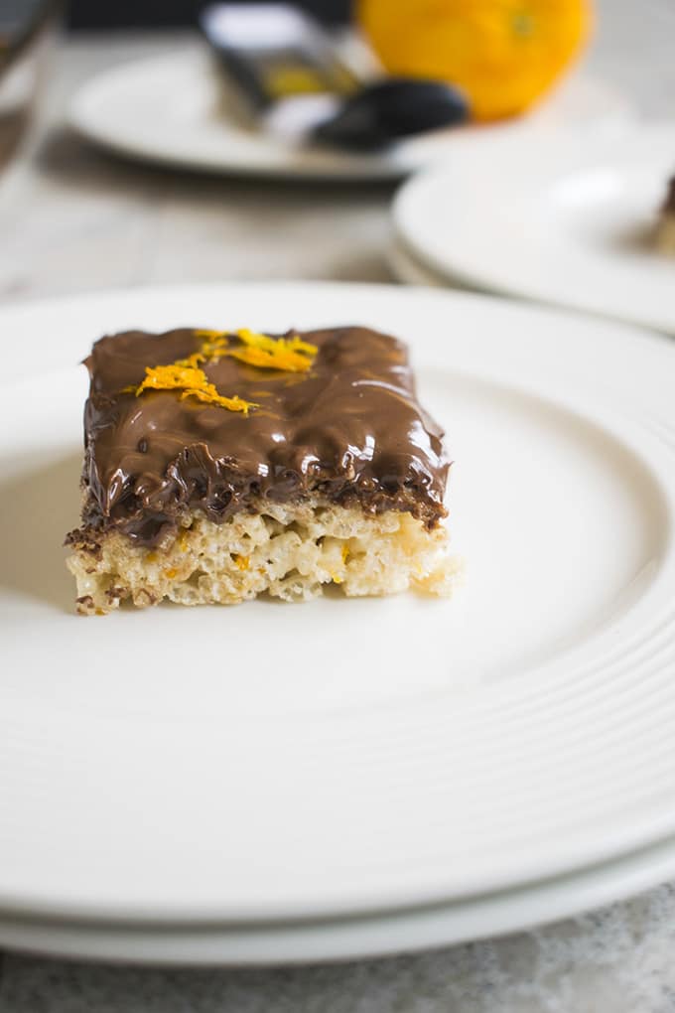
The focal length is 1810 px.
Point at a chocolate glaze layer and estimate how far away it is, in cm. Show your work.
Pixel: (264, 446)
Endpoints: (85, 443), (437, 427)
Apparent span = sqrt((437 - 85)**2 + (443 - 427)**2) = 352 px
Actual span ~ 6.0 cm
Depth = focal length * actual span / apparent span = 1810 * 6.0 / 352 = 30.9 cm
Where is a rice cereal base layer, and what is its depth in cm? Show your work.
Pixel: (264, 559)
Endpoints: (69, 568), (447, 547)
Apparent span = sqrt((447 - 69)**2 + (568 - 547)**2) = 379 px
Actual span ~ 6.5 cm
Depth = focal length * actual span / apparent span = 1810 * 6.5 / 379 = 31.0 cm
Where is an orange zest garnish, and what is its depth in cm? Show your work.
Pixel: (219, 349)
Endpoints: (122, 391), (315, 345)
Apparent span = sqrt((315 - 122)**2 + (391 - 345)**2) = 198 px
Actual span ~ 3.6 cm
Depth = focal length * actual span / apparent span = 1810 * 3.6 / 198 = 32.9 cm
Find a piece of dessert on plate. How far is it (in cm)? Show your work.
Pixel: (255, 470)
Endpoints: (82, 476), (447, 467)
Apparent span = sqrt((447 - 82)**2 + (476 - 467)**2) = 365 px
Actual span ~ 6.3 cm
Depth = focal length * actual span / apparent span = 1810 * 6.3 / 365 = 31.2 cm
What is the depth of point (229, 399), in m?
0.317
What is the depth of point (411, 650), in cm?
30.1
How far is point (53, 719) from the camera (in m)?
0.276
